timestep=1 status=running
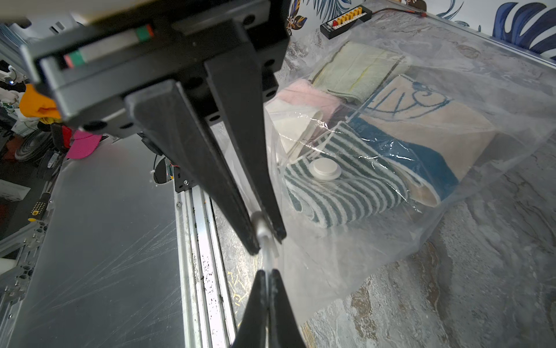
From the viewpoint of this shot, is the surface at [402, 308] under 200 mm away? Nope.
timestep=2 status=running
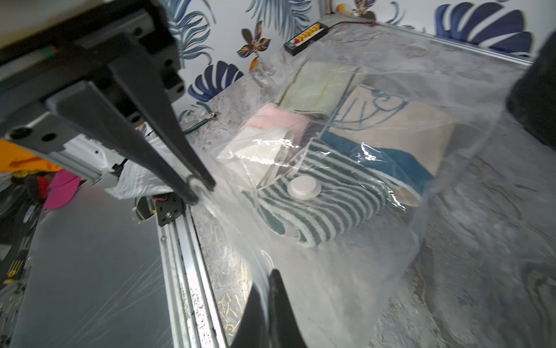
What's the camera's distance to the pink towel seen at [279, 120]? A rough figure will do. About 502 mm.
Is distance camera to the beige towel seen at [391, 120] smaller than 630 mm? Yep.
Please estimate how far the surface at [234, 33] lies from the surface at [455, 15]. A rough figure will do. About 596 mm.
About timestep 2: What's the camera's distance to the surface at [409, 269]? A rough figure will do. About 281 mm.
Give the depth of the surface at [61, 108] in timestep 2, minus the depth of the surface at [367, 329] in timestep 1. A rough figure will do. -186 mm.
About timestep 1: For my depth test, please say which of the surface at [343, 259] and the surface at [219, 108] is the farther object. The surface at [343, 259].
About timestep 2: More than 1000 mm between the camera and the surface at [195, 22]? Nope.
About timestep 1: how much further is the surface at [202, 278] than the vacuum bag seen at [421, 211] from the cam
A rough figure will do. About 50 mm.
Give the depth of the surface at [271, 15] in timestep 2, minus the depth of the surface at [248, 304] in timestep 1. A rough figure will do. 613 mm.
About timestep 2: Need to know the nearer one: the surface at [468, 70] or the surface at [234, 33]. The surface at [468, 70].
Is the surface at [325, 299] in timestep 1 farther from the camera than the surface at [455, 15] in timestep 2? Nope.
